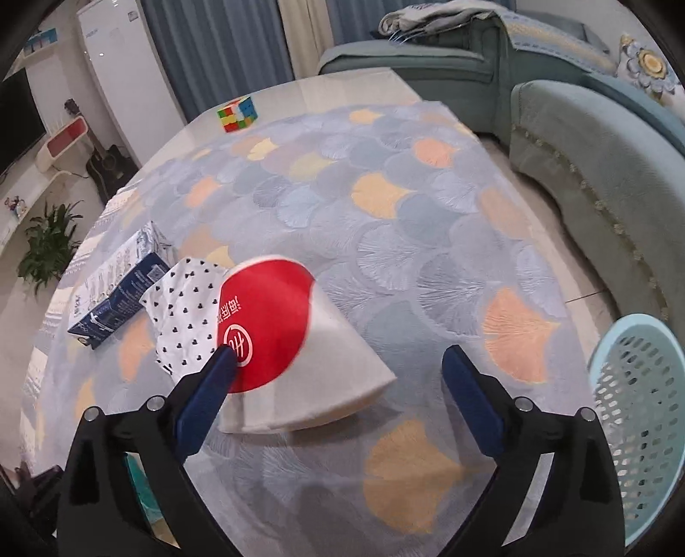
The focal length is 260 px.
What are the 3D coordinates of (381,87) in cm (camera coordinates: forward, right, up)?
(45.6, 8.4, 41.1)

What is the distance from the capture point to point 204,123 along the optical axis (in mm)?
581

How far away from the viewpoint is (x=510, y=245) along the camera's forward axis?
0.505 feet

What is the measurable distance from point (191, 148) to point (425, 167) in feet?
1.568

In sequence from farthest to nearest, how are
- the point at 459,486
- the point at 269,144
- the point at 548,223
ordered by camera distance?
the point at 548,223, the point at 269,144, the point at 459,486

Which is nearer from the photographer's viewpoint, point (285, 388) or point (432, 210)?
point (285, 388)

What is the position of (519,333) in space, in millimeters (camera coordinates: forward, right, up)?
(118, 97, -30)

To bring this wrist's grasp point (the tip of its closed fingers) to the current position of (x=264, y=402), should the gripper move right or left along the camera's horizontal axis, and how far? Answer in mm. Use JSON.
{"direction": "left", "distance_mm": 33}

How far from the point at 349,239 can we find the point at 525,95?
0.940 metres

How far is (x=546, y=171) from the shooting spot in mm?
622

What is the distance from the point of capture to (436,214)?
18.2 centimetres

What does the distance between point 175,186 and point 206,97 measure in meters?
1.973

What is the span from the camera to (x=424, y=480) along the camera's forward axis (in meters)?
0.088

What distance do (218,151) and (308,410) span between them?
0.384 m

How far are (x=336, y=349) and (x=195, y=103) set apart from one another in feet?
7.688

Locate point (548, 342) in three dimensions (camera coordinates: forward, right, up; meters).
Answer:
(0.110, 0.114, -0.035)

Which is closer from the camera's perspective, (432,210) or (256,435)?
(256,435)

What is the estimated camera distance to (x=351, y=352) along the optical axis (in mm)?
97

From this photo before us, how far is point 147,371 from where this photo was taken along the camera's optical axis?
0.144m

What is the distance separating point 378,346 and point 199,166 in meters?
0.353

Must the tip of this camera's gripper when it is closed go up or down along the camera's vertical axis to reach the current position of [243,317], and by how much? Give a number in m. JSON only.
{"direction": "up", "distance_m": 0.020}

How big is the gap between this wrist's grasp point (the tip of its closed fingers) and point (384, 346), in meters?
0.021

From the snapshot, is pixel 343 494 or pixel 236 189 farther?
pixel 236 189

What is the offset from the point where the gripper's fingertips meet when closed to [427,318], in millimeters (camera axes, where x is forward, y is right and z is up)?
(7, 45, 15)

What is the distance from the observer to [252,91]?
155.9cm

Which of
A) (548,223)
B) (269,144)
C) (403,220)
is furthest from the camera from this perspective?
(548,223)

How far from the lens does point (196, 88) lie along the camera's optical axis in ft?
4.695
